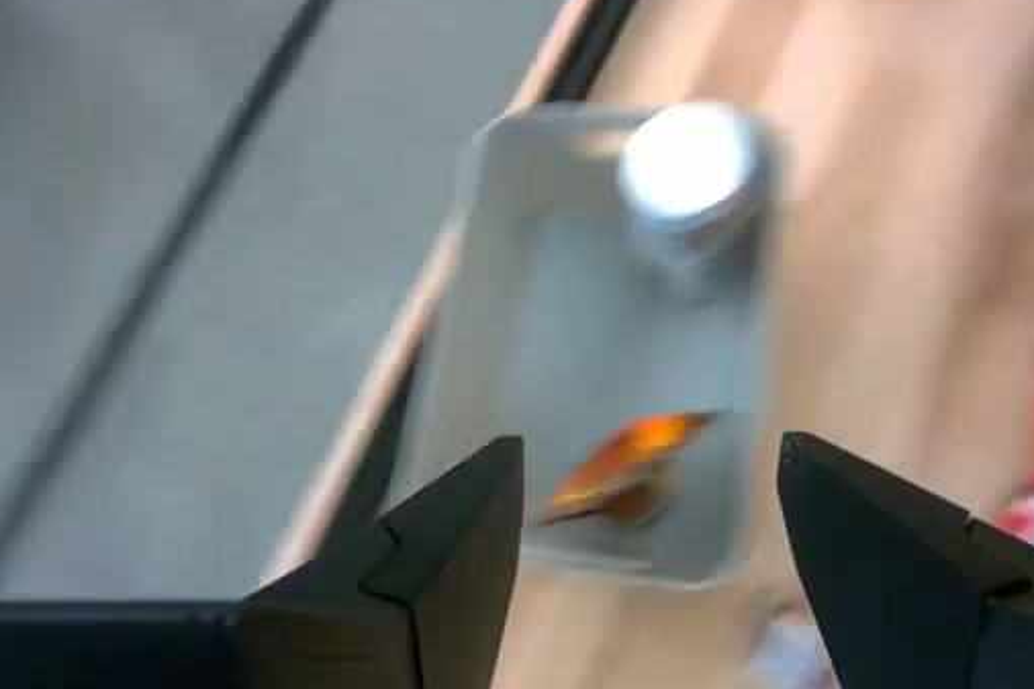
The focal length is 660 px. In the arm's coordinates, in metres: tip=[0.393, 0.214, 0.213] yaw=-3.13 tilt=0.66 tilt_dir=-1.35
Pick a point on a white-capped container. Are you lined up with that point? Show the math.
White-capped container: at (693, 170)
Going straight down, the gripper lands at: (690, 518)
Error right in the image ≈ 0.010 m
Error up in the image ≈ 0.122 m
Image right, in the arm's axes = (cos(yaw), sin(yaw)) = (cos(-3.13), sin(-3.13)) = (-1.000, -0.012)
Image up, in the arm's axes = (-sin(yaw), cos(yaw)) = (0.012, -1.000)
Move = error right × image right + error up × image up = 0.010 × (-1.000, -0.012) + 0.122 × (0.012, -1.000) = (-0.009, -0.122) m
Goal = tip + move = (0.393, 0.214) + (-0.009, -0.122) = (0.384, 0.092) m
Distance to move = √((-0.009)² + (-0.122)²) = 0.122 m
Lined up (within 0.02 m)? 0.122 ≥ 0.02, so no
